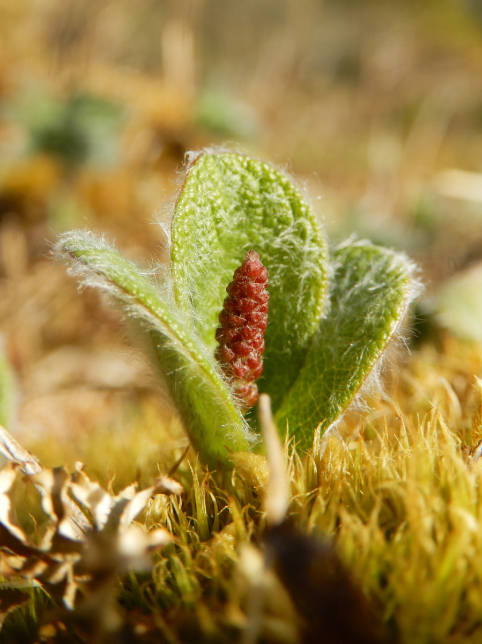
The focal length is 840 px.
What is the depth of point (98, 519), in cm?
5.0
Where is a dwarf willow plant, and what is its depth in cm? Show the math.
Position in the image: (301, 301)
Edge pixels: (72, 232), (373, 366)
Apparent size = √((373 - 72)² + (366 - 232)²) = 329 px
Physical size ≈ 2.3 cm
Depth = focal length × physical size / apparent size = 840 × 2.3 / 329 = 5.9 cm
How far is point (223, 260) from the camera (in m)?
0.06
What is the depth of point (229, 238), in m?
0.06
